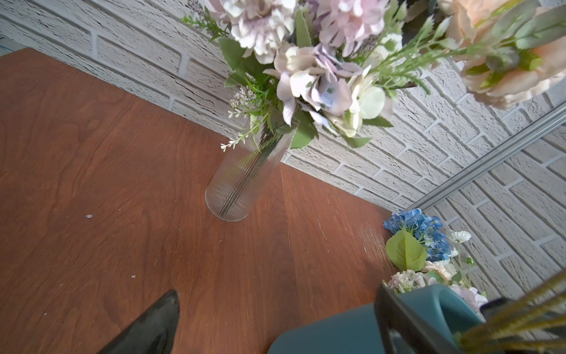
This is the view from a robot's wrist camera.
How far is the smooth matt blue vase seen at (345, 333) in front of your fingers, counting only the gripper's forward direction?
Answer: The smooth matt blue vase seen at (345, 333): 3.4 cm.
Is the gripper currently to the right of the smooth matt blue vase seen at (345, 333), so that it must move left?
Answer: no
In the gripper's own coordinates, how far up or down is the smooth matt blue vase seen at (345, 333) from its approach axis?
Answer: In the gripper's own frame, the vertical correction needed to align with the smooth matt blue vase seen at (345, 333) is 9.6 cm down.
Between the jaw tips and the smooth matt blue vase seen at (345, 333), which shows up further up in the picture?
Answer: In the picture, the jaw tips appear further up.
